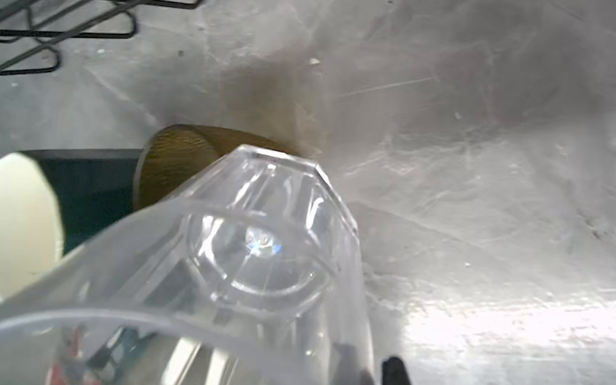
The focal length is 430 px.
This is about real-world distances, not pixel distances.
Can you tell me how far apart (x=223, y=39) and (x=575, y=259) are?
0.26 meters

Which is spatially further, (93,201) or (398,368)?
(93,201)

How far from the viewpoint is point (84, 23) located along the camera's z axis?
1.247 feet

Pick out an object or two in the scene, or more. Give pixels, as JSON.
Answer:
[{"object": "tilted glass", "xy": [237, 254]}]

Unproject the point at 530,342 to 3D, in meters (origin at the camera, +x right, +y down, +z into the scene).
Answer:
(0.118, 0.073, 0.223)

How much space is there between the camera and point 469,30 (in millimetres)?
216

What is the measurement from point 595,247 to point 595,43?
0.09 m

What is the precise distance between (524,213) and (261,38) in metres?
0.20

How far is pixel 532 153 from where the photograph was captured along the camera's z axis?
0.682ft

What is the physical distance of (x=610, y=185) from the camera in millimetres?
191

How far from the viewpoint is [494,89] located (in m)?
0.21

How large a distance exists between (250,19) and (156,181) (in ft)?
0.40

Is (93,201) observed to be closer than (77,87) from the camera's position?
Yes

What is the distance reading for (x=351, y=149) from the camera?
0.871 ft

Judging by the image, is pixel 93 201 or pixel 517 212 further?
pixel 93 201

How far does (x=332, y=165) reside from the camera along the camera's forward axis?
0.28m

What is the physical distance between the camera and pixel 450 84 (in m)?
0.23

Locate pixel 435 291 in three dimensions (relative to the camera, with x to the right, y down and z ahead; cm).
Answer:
(7.5, 5.2, 24.8)
